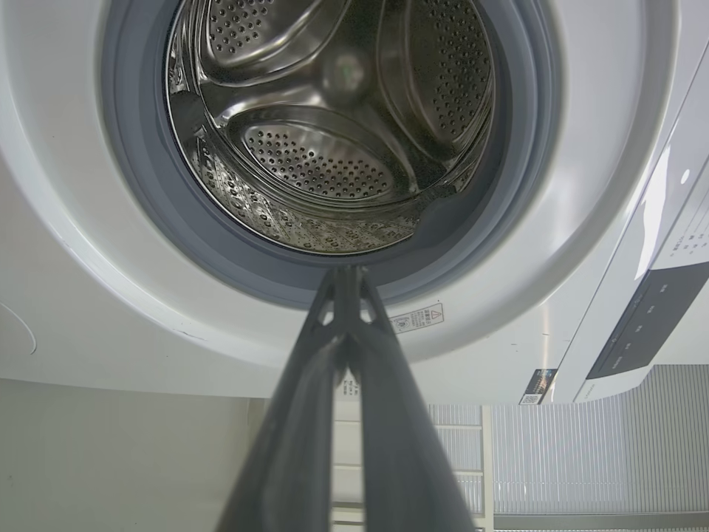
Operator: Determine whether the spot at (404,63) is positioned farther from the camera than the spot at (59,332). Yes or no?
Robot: Yes.
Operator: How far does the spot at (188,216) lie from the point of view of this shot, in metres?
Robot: 0.335 m.
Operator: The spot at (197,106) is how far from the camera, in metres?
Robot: 0.595 m.
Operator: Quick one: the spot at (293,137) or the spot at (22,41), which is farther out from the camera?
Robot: The spot at (293,137).
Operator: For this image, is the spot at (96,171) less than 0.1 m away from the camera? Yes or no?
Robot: No.
